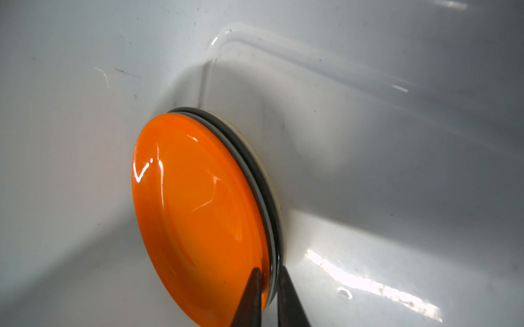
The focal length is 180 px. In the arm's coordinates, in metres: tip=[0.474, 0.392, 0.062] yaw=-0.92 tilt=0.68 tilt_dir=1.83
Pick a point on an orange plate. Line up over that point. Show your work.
Orange plate: pixel (199, 218)
Going straight down, the gripper lands at: (294, 243)
Error right in the picture ≈ -0.067 m
Error up in the picture ≈ 0.007 m
Picture right, in the arm's axes = (cos(yaw), sin(yaw)) = (cos(-0.92), sin(-0.92)) = (0.606, -0.796)
Picture up, in the arm's axes = (-sin(yaw), cos(yaw)) = (0.796, 0.606)
Move = error right * picture right + error up * picture up = -0.067 * (0.606, -0.796) + 0.007 * (0.796, 0.606) = (-0.035, 0.058) m
Goal = tip + move = (0.474, 0.392) + (-0.035, 0.058) = (0.439, 0.450) m
Distance to move = sqrt((-0.035)^2 + 0.058^2) = 0.068 m
Lined up to begin with (within 0.02 m)? 0.068 >= 0.02, so no
